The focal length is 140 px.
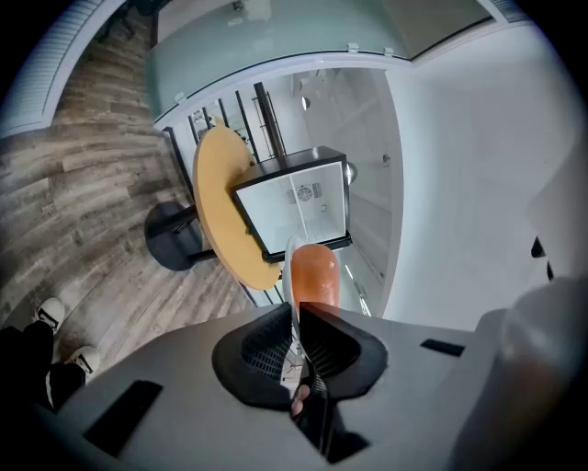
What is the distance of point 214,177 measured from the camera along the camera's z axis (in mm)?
436

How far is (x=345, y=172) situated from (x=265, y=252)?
55.3 cm

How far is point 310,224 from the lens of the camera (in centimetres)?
83.3

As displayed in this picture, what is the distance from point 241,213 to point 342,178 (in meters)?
0.45

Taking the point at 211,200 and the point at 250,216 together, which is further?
the point at 250,216

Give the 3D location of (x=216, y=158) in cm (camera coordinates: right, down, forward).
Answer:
(-31.0, -29.6, 46.1)

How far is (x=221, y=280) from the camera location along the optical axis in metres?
1.20

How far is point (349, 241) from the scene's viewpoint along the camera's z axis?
2.253ft

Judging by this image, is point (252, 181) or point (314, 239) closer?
point (252, 181)

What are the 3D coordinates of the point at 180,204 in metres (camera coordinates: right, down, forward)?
(-0.908, -0.234, 0.901)

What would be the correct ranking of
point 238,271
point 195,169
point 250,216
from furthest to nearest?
point 250,216 > point 238,271 > point 195,169

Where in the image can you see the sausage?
(316, 273)

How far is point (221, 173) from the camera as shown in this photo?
1.606ft

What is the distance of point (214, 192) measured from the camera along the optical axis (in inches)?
16.67

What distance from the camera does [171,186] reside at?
32.40 inches

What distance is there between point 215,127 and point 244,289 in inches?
61.19

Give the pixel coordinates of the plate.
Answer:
(289,262)

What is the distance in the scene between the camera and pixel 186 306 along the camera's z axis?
2.463ft

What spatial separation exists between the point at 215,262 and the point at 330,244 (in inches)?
42.01
